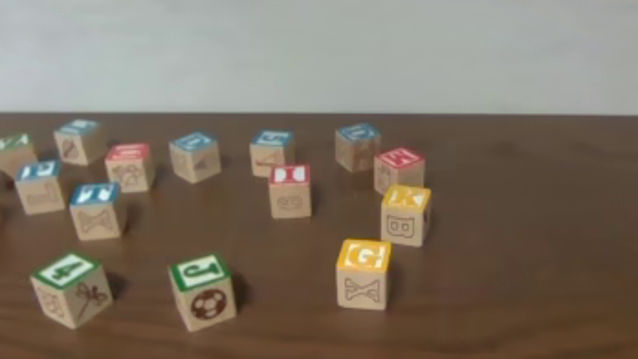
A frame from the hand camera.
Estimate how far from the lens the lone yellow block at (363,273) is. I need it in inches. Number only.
13.7

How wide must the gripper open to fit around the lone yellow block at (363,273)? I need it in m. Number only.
0.030

